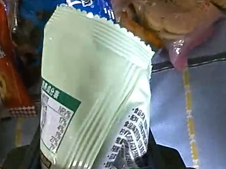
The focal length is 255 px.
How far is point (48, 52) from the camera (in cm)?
10.0
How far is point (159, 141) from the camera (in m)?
0.187
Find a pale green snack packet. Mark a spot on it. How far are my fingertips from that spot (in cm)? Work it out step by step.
Where the fingertips would meet: pixel (96, 132), depth ≈ 12.9 cm
Pale green snack packet: pixel (92, 112), depth ≈ 8.9 cm
Forward = object depth - fingertip depth = 8.9 - 12.9 = -4.0 cm
Right of the fingertips ≈ -0.2 cm
Down from the fingertips ≈ -1.9 cm
Total distance = √(forward² + right² + down²) = √((-4.0)² + (-0.2)² + (-1.9)²) = 4.4 cm
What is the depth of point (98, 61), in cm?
9.5
